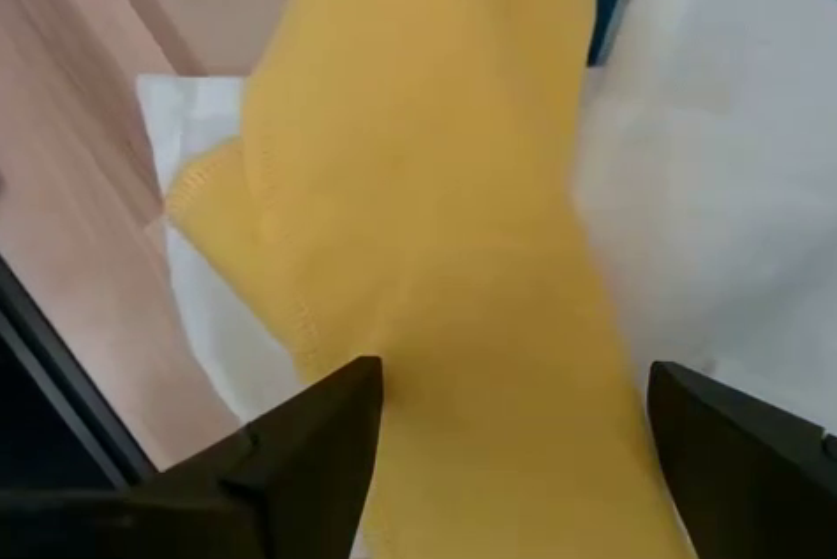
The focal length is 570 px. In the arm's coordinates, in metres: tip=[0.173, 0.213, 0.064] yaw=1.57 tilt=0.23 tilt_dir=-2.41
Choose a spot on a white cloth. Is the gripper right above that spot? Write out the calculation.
White cloth: pixel (800, 187)
Where the gripper would land: (520, 364)
Offset right in the picture ≈ 0.055 m
Offset up in the picture ≈ 0.036 m
Picture right, in the arm's axes = (cos(yaw), sin(yaw)) = (cos(1.57), sin(1.57)) = (0.001, 1.000)
Picture up, in the arm's axes = (-sin(yaw), cos(yaw)) = (-1.000, 0.001)
Move = offset right × picture right + offset up × picture up = 0.055 × (0.001, 1.000) + 0.036 × (-1.000, 0.001) = (-0.036, 0.055) m
Goal = tip + move = (0.173, 0.213) + (-0.036, 0.055) = (0.137, 0.268) m
Distance to move = √((-0.036)² + 0.055²) = 0.066 m
Lined up (within 0.02 m)? 0.066 ≥ 0.02, so no
